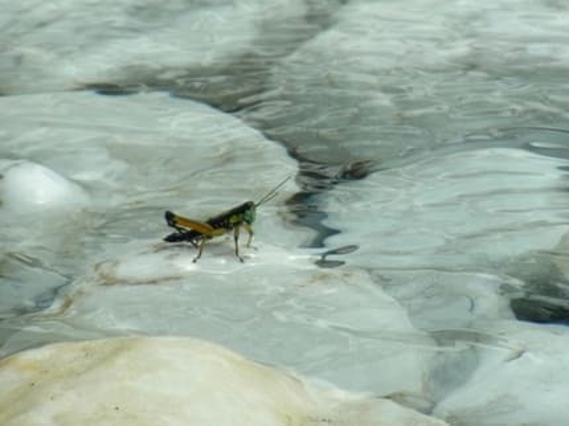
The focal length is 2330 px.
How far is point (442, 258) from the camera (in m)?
0.509
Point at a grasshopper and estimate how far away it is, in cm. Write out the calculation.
Pixel: (217, 224)
Edge pixels: (164, 240), (291, 176)
Size in pixels = sqrt((291 - 164)**2 + (240 - 176)**2) = 142 px
True size ~ 3.1 cm
Distance = focal length * true size / size in pixels = 2330 * 3.1 / 142 = 50.9 cm
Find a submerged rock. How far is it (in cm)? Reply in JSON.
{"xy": [479, 56], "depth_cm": 63.0}
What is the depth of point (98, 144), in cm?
57.2
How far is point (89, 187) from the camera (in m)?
0.550
